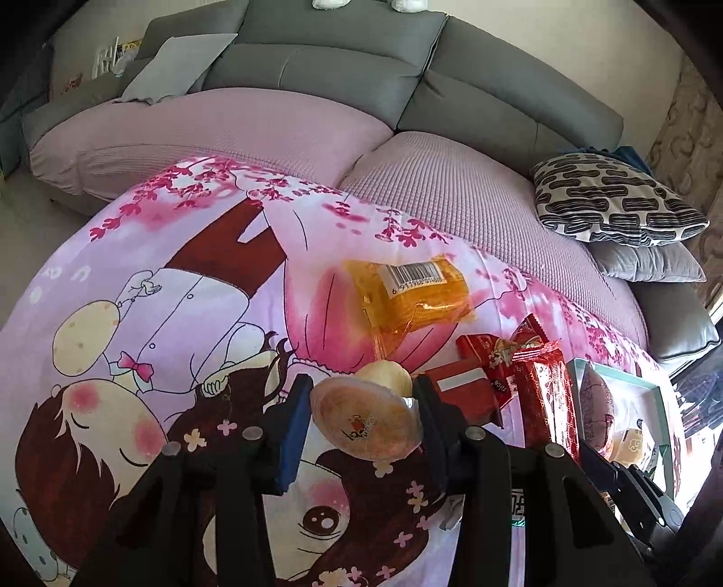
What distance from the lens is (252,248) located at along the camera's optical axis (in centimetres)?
20.7

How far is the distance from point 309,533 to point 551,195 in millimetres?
612

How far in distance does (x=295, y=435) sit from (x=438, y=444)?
0.156 ft

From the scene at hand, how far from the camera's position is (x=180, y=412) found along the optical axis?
0.422 ft

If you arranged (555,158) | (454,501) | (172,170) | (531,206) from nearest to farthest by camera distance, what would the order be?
(454,501) < (172,170) < (531,206) < (555,158)

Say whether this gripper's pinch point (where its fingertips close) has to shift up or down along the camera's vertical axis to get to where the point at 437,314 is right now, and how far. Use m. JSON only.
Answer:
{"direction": "up", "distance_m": 0.033}

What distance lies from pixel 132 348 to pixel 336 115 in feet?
2.246

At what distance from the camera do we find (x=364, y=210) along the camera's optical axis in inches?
11.75

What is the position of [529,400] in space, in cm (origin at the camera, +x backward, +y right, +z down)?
(-13.1, 9.6, 5.1)

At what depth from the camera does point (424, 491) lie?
14.1cm

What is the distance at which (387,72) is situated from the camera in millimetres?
618

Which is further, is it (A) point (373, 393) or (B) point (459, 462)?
(A) point (373, 393)

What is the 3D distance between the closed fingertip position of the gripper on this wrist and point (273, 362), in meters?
0.063

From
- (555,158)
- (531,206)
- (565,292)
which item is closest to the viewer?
(565,292)

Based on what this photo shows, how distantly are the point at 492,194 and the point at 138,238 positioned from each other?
0.520 meters

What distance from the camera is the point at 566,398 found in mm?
132

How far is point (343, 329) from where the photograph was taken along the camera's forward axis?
0.627ft

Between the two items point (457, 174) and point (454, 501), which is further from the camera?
point (457, 174)

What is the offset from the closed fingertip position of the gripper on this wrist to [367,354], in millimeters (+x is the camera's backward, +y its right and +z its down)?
(-57, 5, -5)

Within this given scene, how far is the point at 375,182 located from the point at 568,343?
34.2cm

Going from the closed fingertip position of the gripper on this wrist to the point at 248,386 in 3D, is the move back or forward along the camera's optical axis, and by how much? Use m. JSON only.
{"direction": "forward", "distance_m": 0.021}

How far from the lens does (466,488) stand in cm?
6.5

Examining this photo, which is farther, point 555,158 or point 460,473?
point 555,158

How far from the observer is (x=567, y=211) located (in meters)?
0.388

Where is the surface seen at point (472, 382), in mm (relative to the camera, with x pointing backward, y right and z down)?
(-157, 69, 44)

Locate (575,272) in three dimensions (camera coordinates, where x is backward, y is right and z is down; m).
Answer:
(-0.365, 0.366, -0.066)

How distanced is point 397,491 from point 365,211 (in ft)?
0.888
